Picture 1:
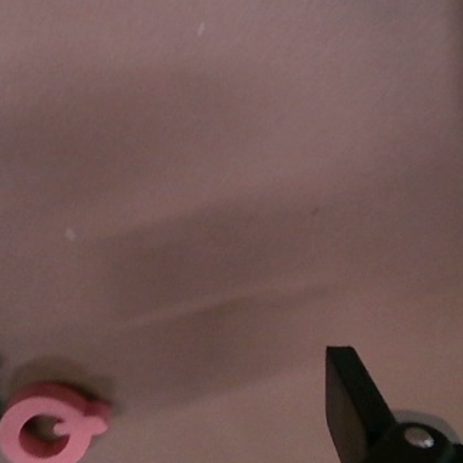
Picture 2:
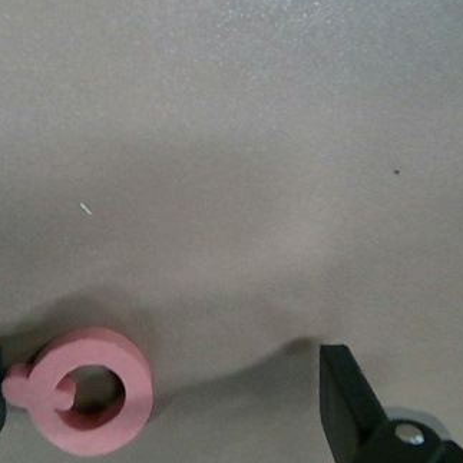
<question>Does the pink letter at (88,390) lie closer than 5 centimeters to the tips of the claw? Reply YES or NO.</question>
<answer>YES.</answer>
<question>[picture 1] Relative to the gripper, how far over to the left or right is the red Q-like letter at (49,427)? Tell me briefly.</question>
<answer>Looks like 4.4 centimeters to the left.</answer>
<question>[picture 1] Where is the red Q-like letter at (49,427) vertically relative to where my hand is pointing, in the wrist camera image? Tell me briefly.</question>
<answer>Jog 4.5 centimeters down.</answer>
